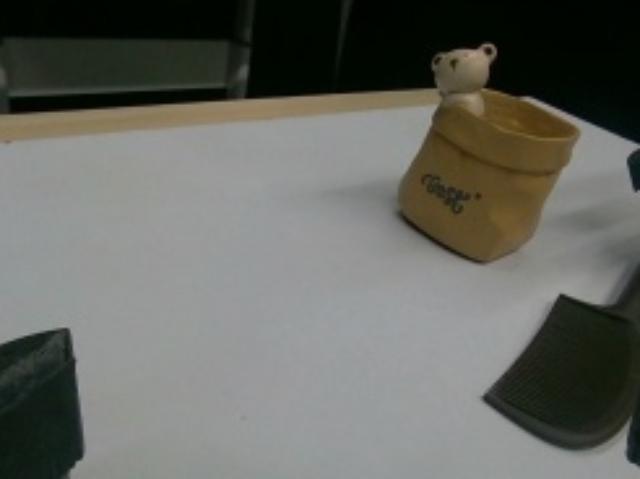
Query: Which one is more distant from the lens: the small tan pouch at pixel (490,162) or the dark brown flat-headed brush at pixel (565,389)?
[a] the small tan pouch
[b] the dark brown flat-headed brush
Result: a
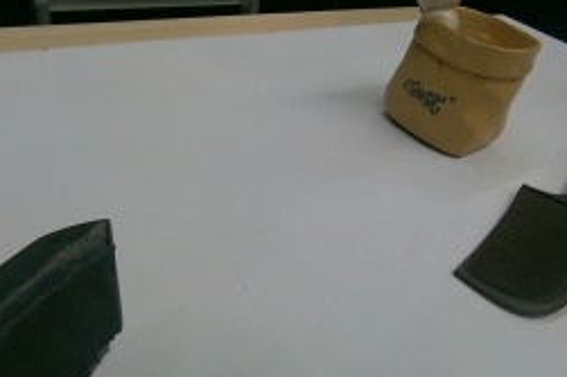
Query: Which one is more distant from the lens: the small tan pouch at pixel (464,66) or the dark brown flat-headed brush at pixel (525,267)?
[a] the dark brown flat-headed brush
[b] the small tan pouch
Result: b
